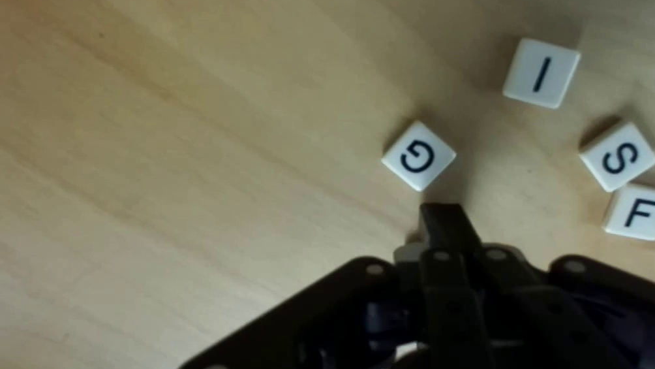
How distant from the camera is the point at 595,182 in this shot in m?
0.159

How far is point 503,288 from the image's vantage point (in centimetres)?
10.8

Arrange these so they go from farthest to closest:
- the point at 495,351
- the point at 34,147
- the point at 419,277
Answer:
1. the point at 34,147
2. the point at 419,277
3. the point at 495,351

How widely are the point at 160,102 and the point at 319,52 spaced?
5.7 cm

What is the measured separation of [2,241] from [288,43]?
5.50 inches

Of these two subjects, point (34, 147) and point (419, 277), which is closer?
point (419, 277)

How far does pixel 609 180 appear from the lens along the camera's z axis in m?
0.154

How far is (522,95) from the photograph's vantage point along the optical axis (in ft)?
0.479

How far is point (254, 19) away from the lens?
15.1 centimetres

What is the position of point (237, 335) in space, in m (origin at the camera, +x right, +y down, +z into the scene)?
(-0.018, 0.030, 0.098)

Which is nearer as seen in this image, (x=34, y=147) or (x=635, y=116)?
(x=635, y=116)

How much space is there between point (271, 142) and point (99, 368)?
133 millimetres

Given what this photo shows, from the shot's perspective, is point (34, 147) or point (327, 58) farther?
point (34, 147)

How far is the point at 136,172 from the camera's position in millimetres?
177

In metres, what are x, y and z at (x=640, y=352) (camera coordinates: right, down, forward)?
(0.071, 0.038, 0.105)

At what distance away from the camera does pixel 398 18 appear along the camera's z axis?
0.480 feet

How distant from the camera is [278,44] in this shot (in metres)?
0.154

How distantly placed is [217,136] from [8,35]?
0.242 ft

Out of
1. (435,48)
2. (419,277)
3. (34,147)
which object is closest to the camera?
(419,277)

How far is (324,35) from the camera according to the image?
5.95 inches

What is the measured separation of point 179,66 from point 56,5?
42 millimetres

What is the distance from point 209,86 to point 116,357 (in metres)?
0.129

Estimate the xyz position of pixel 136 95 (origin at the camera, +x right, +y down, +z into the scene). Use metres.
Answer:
(-0.065, -0.030, 0.166)
